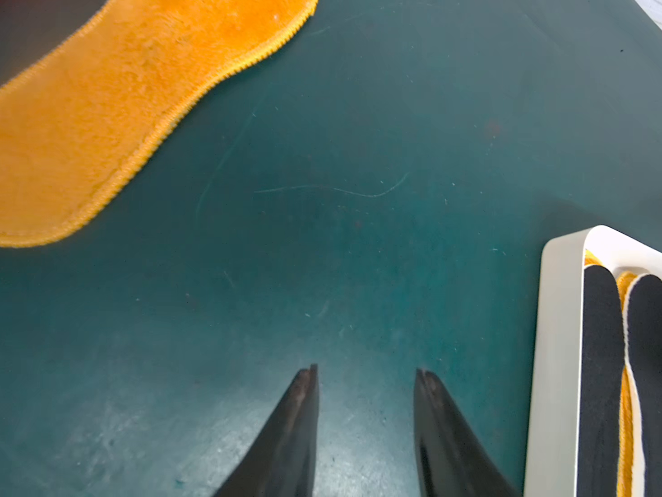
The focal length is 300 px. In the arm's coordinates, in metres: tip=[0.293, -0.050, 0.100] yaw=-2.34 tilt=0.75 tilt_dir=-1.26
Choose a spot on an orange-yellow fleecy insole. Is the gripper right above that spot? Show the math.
Orange-yellow fleecy insole: at (40, 153)
Where the gripper would land: (308, 338)
Offset right in the picture: about -0.127 m
Offset up in the picture: about 0.086 m
Picture right, in the arm's axes = (cos(yaw), sin(yaw)) = (cos(-2.34), sin(-2.34)) = (-0.696, -0.718)
Picture up, in the arm's axes = (-sin(yaw), cos(yaw)) = (0.718, -0.696)
Move = offset right * picture right + offset up * picture up = -0.127 * (-0.696, -0.718) + 0.086 * (0.718, -0.696) = (0.150, 0.031) m
Goal = tip + move = (0.293, -0.050) + (0.150, 0.031) = (0.443, -0.019) m
Distance to move = sqrt(0.150^2 + 0.031^2) = 0.153 m
Lined up (within 0.02 m)? 0.153 >= 0.02, so no
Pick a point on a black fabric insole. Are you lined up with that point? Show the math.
Black fabric insole: at (603, 347)
Where the gripper would land: (308, 338)
Offset right in the picture: about 0.231 m
Offset up in the picture: about -0.020 m
Picture right, in the arm's axes = (cos(yaw), sin(yaw)) = (cos(-2.34), sin(-2.34)) = (-0.696, -0.718)
Picture up, in the arm's axes = (-sin(yaw), cos(yaw)) = (0.718, -0.696)
Move = offset right * picture right + offset up * picture up = 0.231 * (-0.696, -0.718) + (-0.020) * (0.718, -0.696) = (-0.175, -0.152) m
Goal = tip + move = (0.293, -0.050) + (-0.175, -0.152) = (0.118, -0.202) m
Distance to move = sqrt((-0.175)^2 + (-0.152)^2) = 0.232 m
Lined up (within 0.02 m)? 0.232 >= 0.02, so no
